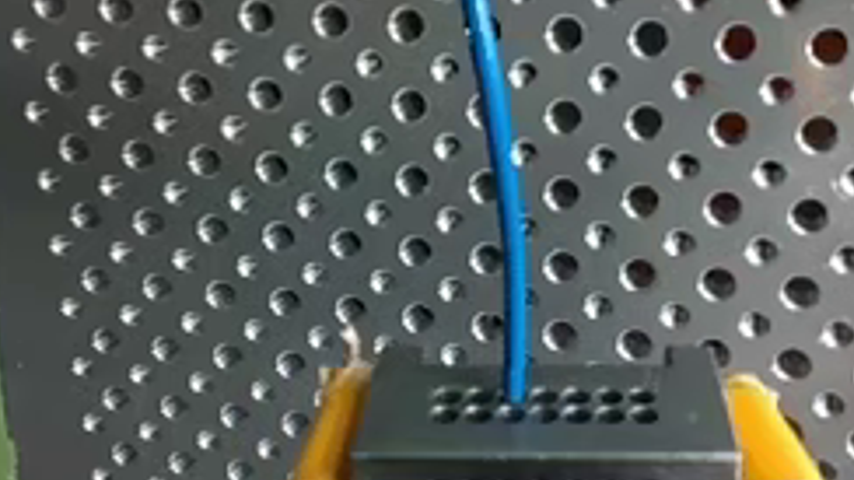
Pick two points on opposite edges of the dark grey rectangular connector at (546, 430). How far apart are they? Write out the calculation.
Physical size ≈ 4.0 cm
Edge pixels: (358, 430), (733, 430)
Apparent size = 733 − 358 = 375 px
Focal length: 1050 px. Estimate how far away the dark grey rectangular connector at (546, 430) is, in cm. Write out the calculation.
Depth = focal length × physical size / apparent size = 1050 × 4.0 / 375 = 11.2 cm
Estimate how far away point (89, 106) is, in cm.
29.1
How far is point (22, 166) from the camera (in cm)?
30.4
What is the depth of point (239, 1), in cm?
26.9
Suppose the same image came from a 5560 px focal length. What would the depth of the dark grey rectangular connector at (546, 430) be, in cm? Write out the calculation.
Depth = focal length × physical size / apparent size = 5560 × 4.0 / 375 = 59.3 cm
